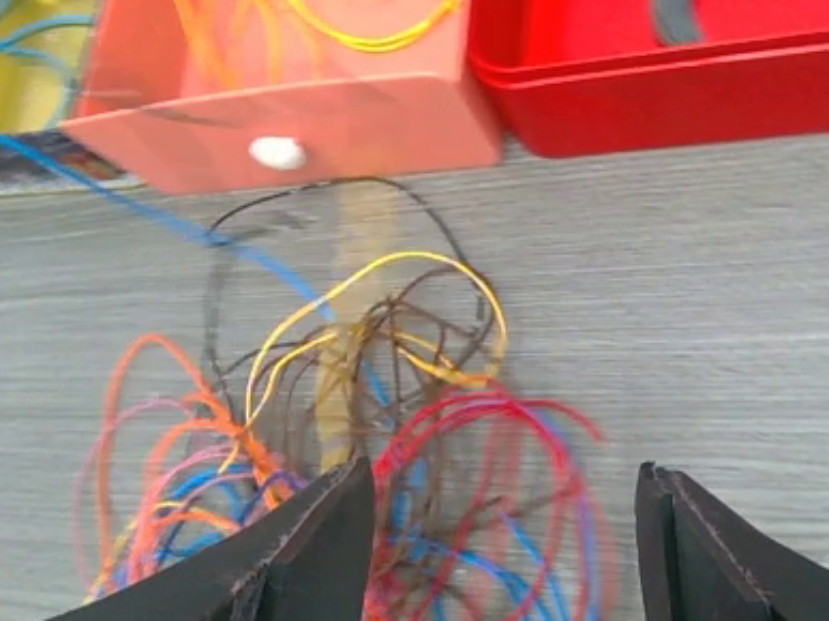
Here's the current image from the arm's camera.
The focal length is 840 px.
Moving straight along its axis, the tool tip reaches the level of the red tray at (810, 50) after 182 millimetres.
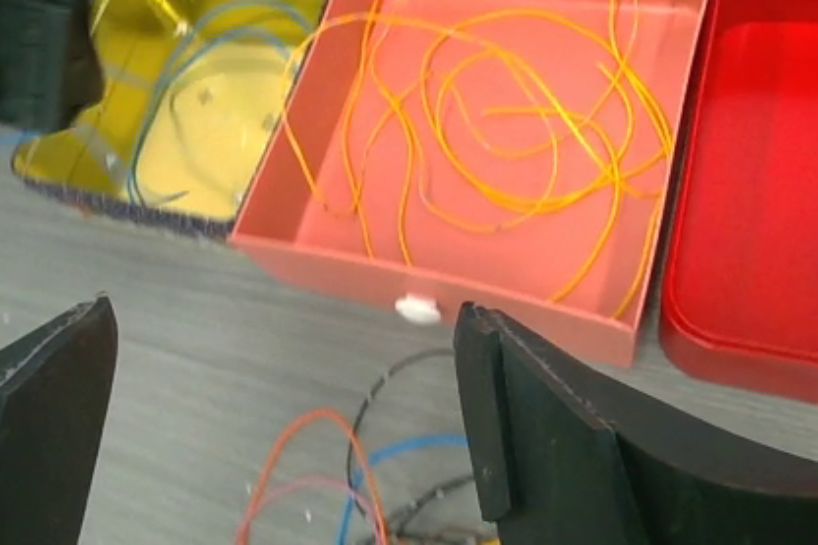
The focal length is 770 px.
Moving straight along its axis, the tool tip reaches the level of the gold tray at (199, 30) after 356 millimetres.
